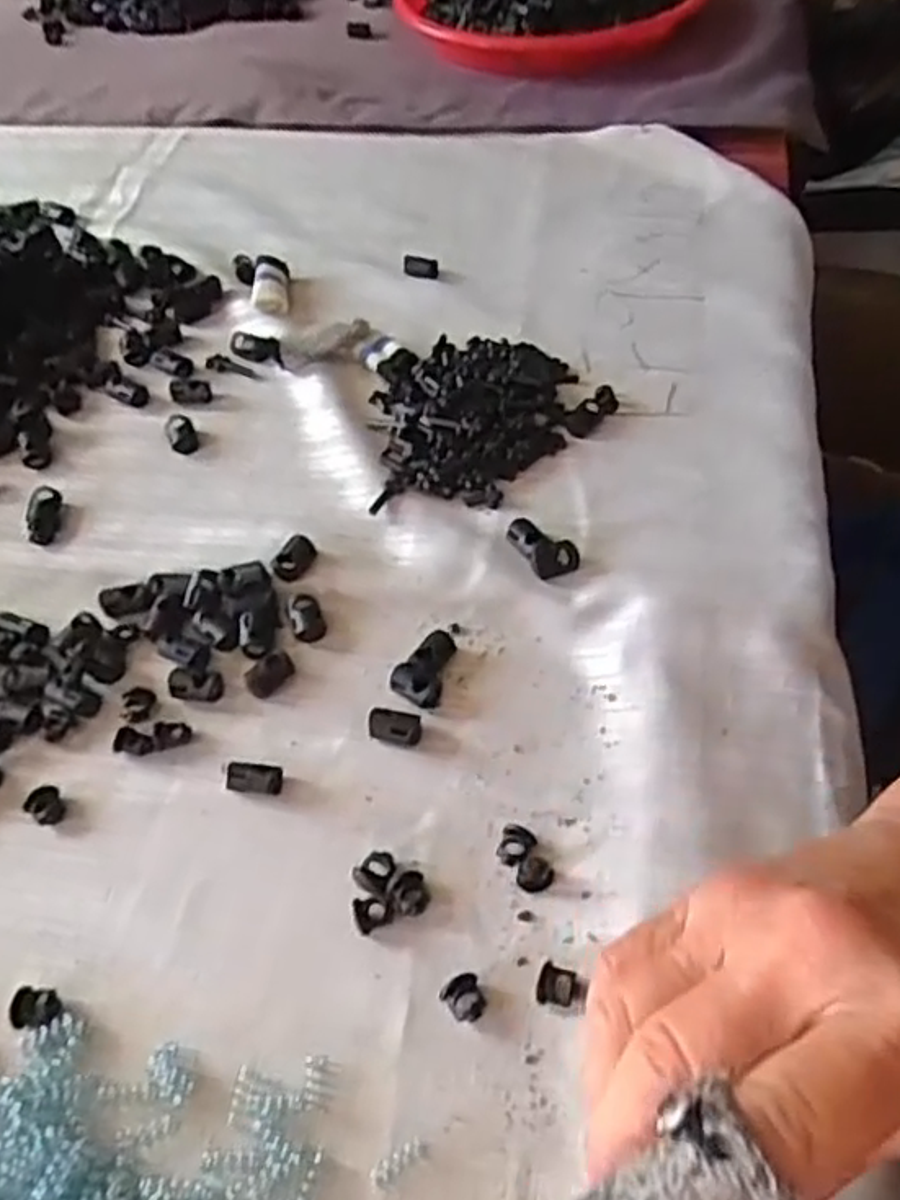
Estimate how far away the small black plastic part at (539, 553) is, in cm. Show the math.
Edge pixels: (519, 516), (568, 576)
Physical size: about 3.3 cm
Apparent size = sqrt((568 - 519)^2 + (576 - 516)^2) = 77 px
Focal length: about 920 px
Distance = focal length * physical size / apparent size = 920 * 3.3 / 77 = 39.4 cm
